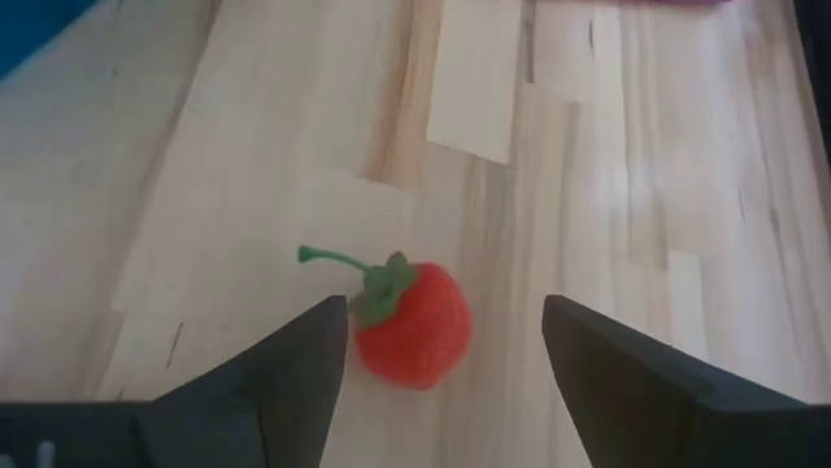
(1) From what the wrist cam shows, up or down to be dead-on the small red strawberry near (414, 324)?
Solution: down
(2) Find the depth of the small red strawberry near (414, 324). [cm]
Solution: 13.1
